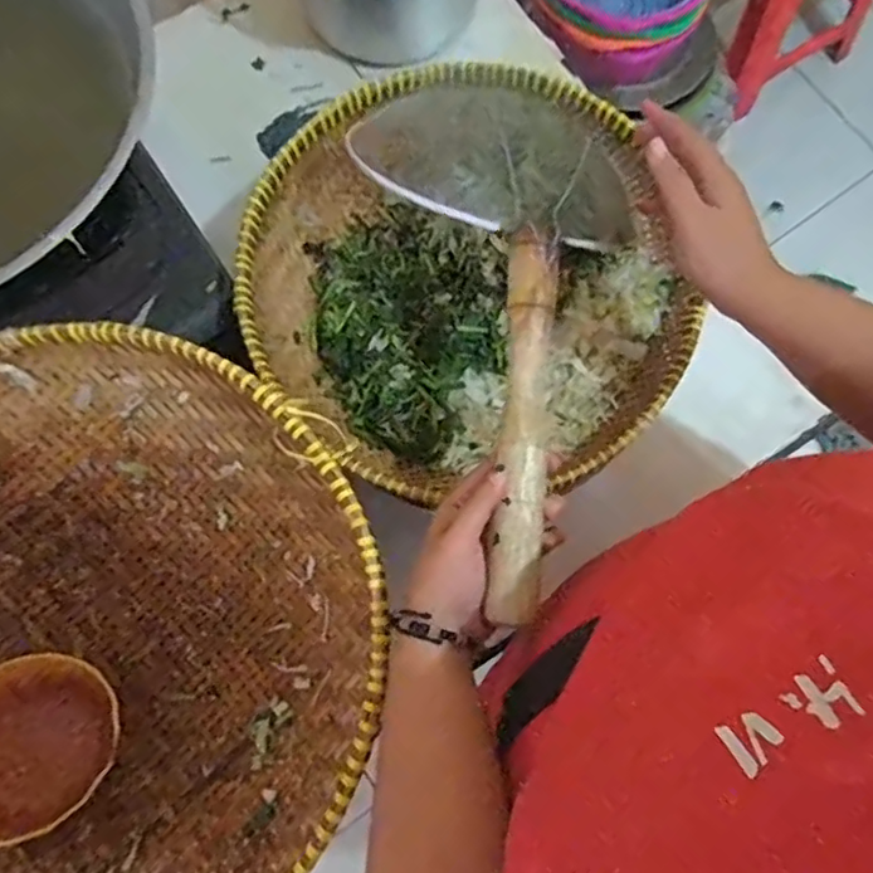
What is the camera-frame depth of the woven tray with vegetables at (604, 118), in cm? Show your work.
Edges: (233, 306), (708, 306)
True span parallel to the image plane ≈ 39.4 cm
Span in the image = 708 − 233 = 475 px
Focal length ≈ 720 px
Distance = focal length × true span / span in the image = 720 × 39.4 / 475 = 59.7 cm
